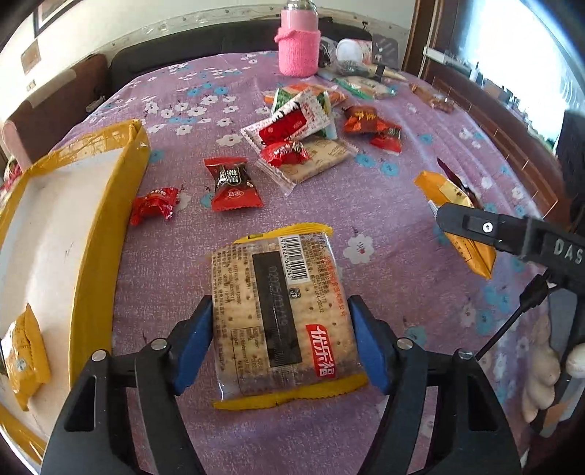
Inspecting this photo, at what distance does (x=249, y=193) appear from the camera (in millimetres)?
167

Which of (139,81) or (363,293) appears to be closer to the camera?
(363,293)

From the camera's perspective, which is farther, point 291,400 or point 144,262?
point 144,262

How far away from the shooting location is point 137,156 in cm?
16.7

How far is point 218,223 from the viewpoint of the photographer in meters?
0.160

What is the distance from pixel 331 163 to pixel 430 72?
143.7 centimetres

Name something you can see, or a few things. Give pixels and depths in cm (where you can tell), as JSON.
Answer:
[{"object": "purple flowered cloth", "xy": [384, 189], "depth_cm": 18.6}, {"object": "clear cracker packet", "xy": [282, 311]}, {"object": "yellow box", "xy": [106, 226], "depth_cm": 11.7}]

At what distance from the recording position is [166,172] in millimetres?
190

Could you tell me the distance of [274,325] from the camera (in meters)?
0.101

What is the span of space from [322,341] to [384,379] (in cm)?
3.9

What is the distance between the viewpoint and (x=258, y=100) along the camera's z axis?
10.57 inches

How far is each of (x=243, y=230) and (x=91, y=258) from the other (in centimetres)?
10.5

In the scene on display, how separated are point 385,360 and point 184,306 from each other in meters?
0.113

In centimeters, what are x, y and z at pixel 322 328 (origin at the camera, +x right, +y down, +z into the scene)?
(1.9, 4.2, 9.9)

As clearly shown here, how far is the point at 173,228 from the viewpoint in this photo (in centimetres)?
15.6

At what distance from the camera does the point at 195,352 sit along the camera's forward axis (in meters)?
0.080

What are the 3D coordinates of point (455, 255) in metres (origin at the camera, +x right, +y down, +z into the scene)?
(0.148, 0.013, 0.150)
